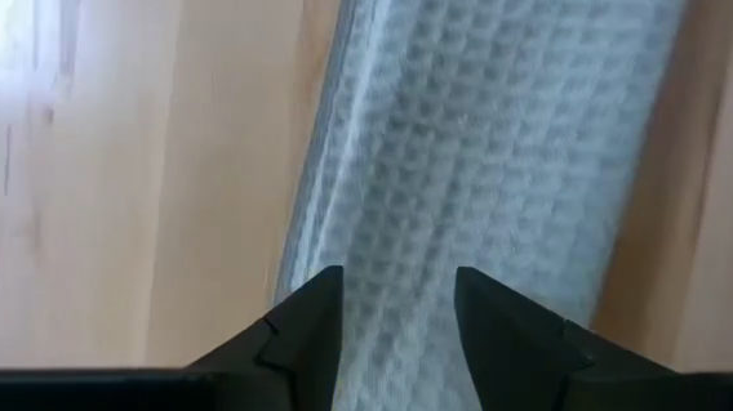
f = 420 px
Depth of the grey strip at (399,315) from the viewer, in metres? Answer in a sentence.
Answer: From the lens, the grey strip at (399,315) is about 0.129 m away.
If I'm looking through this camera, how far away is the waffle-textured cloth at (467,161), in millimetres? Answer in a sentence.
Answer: The waffle-textured cloth at (467,161) appears at a camera distance of 126 mm.
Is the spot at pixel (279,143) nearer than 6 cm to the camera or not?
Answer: no
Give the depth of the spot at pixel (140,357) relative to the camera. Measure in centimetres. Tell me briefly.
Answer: The spot at pixel (140,357) sits 15.2 cm from the camera.
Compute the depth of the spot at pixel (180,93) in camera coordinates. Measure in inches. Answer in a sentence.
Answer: In camera coordinates, the spot at pixel (180,93) has a depth of 5.8 in.
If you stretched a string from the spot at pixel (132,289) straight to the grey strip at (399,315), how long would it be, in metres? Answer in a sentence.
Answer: The estimated distance from the grey strip at (399,315) to the spot at pixel (132,289) is 0.099 m.
